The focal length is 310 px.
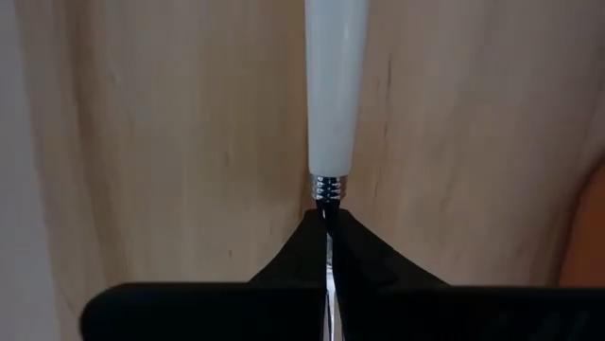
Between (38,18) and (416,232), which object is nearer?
(38,18)

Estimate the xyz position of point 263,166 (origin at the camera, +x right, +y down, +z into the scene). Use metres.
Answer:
(-0.016, -0.003, 0.122)

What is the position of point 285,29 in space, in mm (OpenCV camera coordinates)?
(-7, -52, 111)

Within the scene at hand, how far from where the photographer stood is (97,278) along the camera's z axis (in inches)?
4.74

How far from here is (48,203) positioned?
11.0 cm

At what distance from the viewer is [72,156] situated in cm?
10.7

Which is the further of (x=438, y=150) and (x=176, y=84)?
(x=438, y=150)

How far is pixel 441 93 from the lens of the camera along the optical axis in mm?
130

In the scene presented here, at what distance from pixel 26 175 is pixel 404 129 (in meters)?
0.143

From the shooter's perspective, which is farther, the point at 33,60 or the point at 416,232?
the point at 416,232

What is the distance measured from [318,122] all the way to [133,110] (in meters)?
0.065

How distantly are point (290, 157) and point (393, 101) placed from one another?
48 millimetres

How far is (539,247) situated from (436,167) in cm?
8.4

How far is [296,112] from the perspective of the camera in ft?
0.392

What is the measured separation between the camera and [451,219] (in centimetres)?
14.8

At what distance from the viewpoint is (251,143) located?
0.391 feet

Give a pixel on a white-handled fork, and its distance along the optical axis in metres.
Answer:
(331, 86), 0.104 metres

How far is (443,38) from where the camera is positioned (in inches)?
4.86
